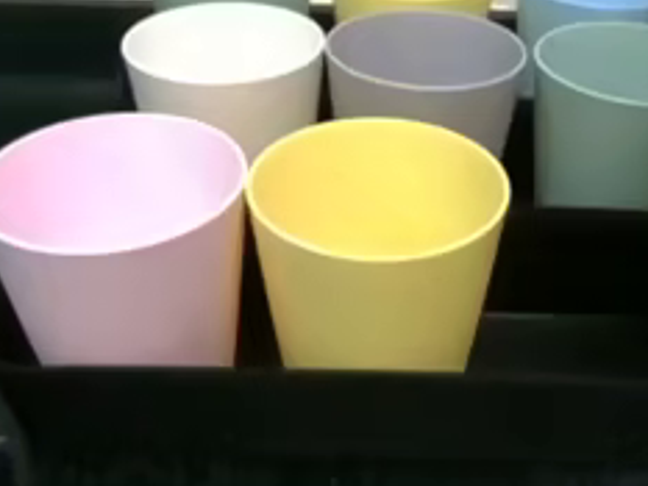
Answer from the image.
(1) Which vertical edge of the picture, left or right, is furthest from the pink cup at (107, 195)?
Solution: right
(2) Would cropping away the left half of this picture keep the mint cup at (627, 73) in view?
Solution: yes
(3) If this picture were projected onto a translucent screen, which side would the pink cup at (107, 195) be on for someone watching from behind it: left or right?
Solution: right
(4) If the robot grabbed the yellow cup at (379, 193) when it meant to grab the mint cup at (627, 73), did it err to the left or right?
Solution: left
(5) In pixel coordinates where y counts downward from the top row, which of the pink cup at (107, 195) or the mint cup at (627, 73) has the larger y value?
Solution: the pink cup
